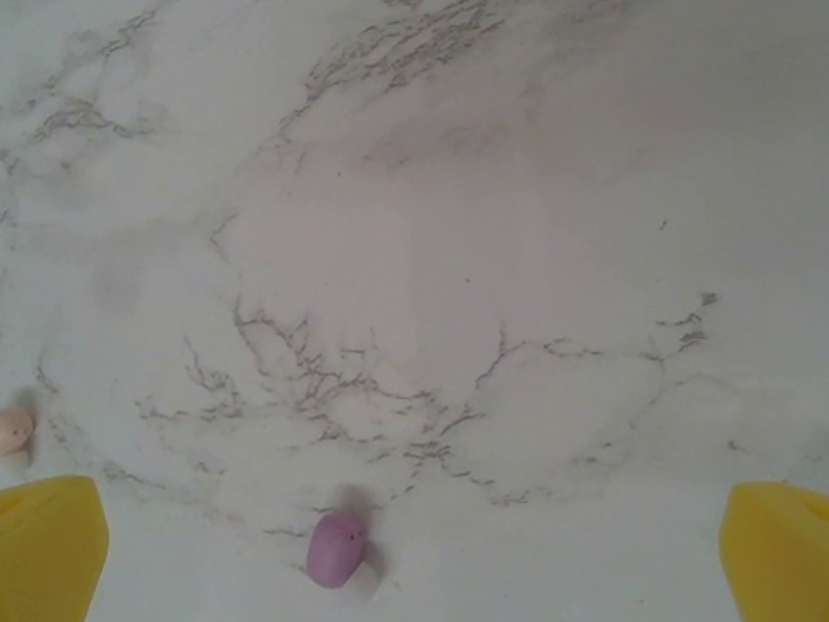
Prompt: Which horizontal direction in the camera image points from the purple earbud at (338, 547) toward the pink earbud at (7, 431): left or right? Return JSON.
Response: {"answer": "left"}

Prompt: Suppose a grasp at the current spot misses the pink earbud at (7, 431). Seen from the camera, which side of the empty grasp is the pink earbud at (7, 431) on, right or left? Return JSON.
Response: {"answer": "left"}

